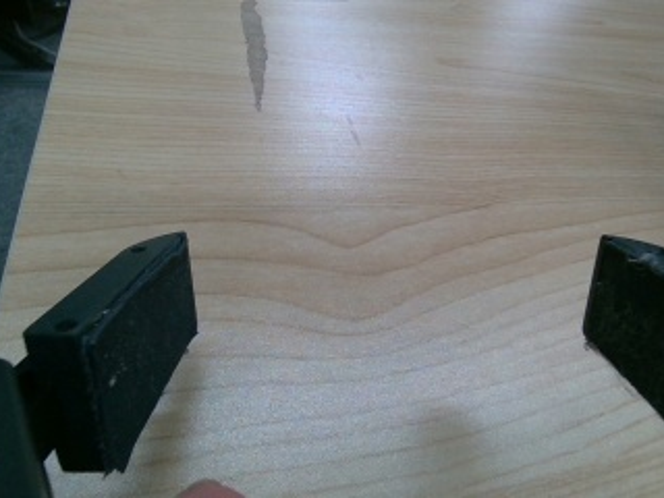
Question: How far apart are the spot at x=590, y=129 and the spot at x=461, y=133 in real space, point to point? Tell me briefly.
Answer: roughly 2.7 inches

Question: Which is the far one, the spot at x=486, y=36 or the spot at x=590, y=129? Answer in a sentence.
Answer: The farther one is the spot at x=486, y=36.

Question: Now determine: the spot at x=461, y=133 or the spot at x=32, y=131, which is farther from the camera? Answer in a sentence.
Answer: The spot at x=32, y=131, it's more distant.

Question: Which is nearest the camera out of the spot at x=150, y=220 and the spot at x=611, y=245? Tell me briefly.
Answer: The spot at x=611, y=245, it seems.

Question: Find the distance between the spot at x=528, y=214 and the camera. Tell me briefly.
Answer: Depth: 6.4 inches.

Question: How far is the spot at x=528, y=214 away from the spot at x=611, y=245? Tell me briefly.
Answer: Looks like 3.5 inches.

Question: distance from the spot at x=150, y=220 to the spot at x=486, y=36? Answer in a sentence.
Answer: I'd say 8.0 inches.

